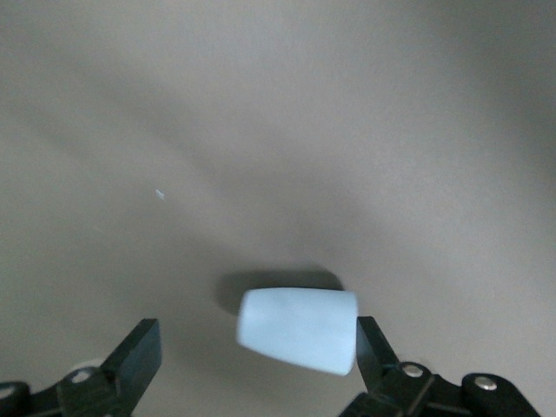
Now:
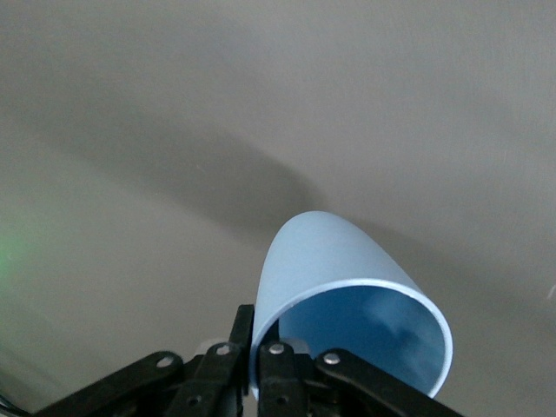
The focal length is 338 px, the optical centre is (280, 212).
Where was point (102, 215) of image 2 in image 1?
[107, 349]
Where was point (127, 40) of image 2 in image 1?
[186, 253]
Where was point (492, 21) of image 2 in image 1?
[410, 305]
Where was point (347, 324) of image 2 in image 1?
out of view
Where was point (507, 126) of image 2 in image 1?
[406, 350]
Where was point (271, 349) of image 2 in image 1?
on the gripper
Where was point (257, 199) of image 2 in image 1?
[249, 360]
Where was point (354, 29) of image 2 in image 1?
[342, 290]
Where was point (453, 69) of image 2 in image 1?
[387, 320]
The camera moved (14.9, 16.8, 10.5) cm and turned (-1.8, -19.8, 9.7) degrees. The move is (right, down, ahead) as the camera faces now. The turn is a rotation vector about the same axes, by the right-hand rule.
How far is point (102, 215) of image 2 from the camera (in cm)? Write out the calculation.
In image 1: (107, 349)
Lens distortion: small
Without the rotation = (107, 349) rotated by (1.8, 19.8, -9.7) degrees = (259, 340)
Shift in x = 259 − 102 = 157 px
Pixels from centre = 259 − 280 = -21 px
Depth = (focal length × move right − pixels from centre × move ahead) / shift = (338 × 14.9 − (-21) × 10.5) / 157 = (5036.2 − (-220.5)) / 157 = 5256.7 / 157 = 33.5 cm
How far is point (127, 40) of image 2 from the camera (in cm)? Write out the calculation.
In image 1: (186, 253)
Lens distortion: small
Without the rotation = (186, 253) rotated by (1.8, 19.8, -9.7) degrees = (312, 246)
Shift in y = 246 − 40 = 206 px
Pixels from centre = 246 − 212 = 34 px
Depth = (focal length × move down − pixels from centre × move ahead) / shift = (338 × 16.8 − 34 × 10.5) / 206 = (5678.4 − 357) / 206 = 5321.4 / 206 = 25.8 cm
